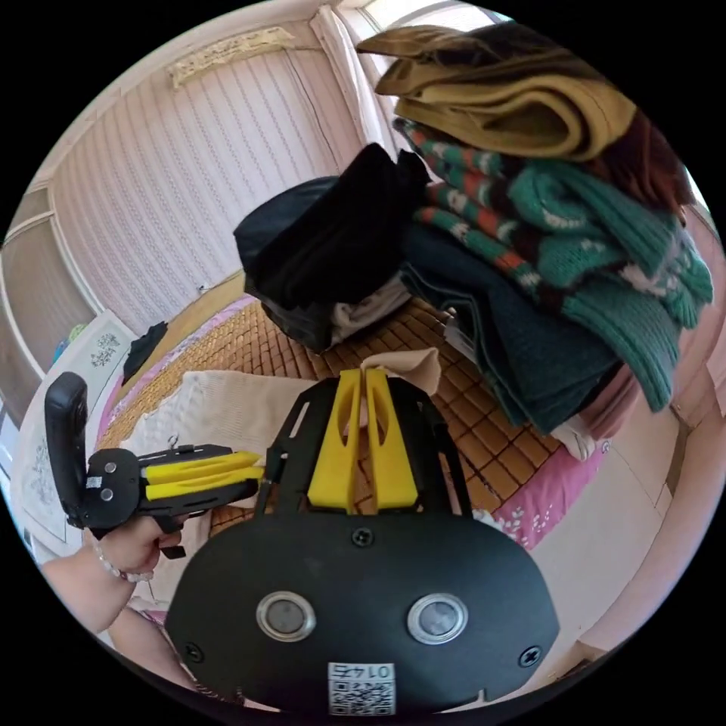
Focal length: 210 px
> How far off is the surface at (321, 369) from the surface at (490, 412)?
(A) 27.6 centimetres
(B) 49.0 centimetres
A
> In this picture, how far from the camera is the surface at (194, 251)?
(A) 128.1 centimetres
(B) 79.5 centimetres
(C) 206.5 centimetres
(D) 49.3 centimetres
A
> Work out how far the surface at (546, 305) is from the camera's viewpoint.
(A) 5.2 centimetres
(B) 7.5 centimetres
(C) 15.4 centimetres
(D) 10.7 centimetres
D
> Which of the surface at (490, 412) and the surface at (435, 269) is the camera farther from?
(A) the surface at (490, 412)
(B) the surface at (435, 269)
A
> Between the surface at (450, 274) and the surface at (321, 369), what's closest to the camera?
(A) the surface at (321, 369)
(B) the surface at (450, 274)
B
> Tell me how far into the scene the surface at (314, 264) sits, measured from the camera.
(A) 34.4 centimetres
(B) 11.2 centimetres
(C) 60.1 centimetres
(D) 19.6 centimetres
D
